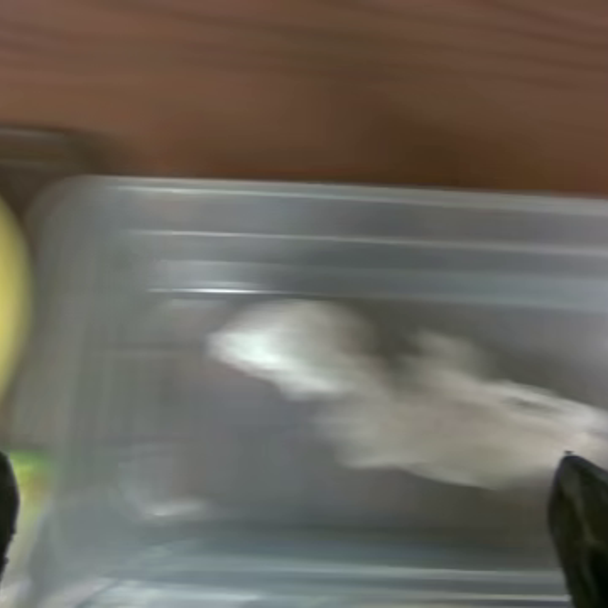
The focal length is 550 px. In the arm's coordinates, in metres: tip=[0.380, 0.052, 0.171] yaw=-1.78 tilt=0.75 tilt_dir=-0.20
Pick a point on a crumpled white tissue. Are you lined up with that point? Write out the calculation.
Crumpled white tissue: pixel (416, 392)
Going straight down, the gripper lands at: (279, 490)
Offset right in the picture ≈ 0.070 m
Offset up in the picture ≈ 0.048 m
Picture right, in the arm's axes = (cos(yaw), sin(yaw)) = (cos(-1.78), sin(-1.78)) = (-0.208, -0.978)
Picture up, in the arm's axes = (-sin(yaw), cos(yaw)) = (0.978, -0.208)
Move = offset right * picture right + offset up * picture up = 0.070 * (-0.208, -0.978) + 0.048 * (0.978, -0.208) = (0.032, -0.078) m
New position = tip + move = (0.380, 0.052) + (0.032, -0.078) = (0.412, -0.026) m
Distance to move = sqrt(0.032^2 + (-0.078)^2) = 0.084 m
Lined up (within 0.02 m)? 0.084 >= 0.02, so no
